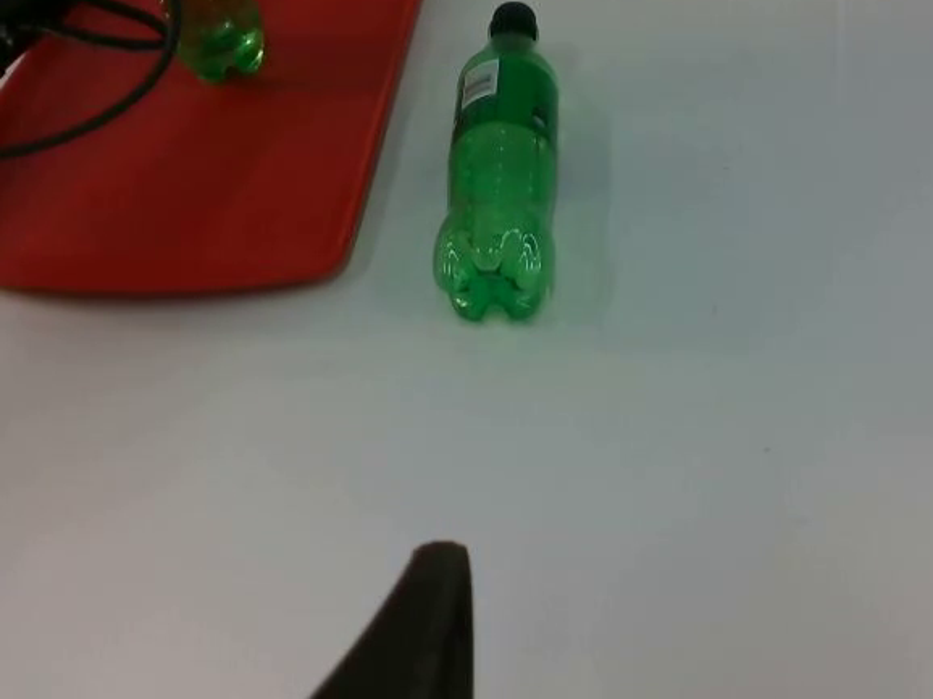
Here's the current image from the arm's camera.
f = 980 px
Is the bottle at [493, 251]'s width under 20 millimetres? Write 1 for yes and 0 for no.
0
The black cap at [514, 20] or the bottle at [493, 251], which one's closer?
The bottle.
